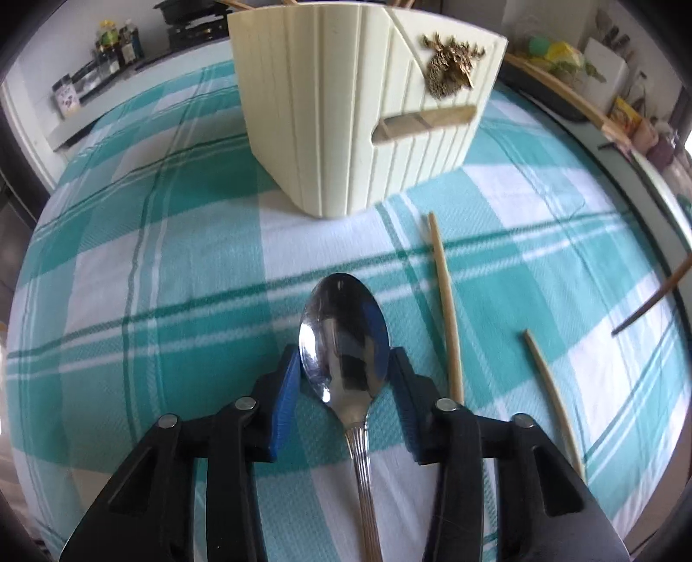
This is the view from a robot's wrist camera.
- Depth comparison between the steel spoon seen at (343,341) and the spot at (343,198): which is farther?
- The spot at (343,198).
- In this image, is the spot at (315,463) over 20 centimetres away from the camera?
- No.
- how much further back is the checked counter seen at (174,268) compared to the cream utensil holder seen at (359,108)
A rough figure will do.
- 5 centimetres.
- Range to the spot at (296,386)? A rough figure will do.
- 11 centimetres.
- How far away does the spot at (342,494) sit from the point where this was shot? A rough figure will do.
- 9 centimetres.
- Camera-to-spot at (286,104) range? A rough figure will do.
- 10 centimetres.
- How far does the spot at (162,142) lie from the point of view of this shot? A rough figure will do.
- 22 centimetres.
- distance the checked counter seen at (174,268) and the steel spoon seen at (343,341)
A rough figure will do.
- 12 centimetres.
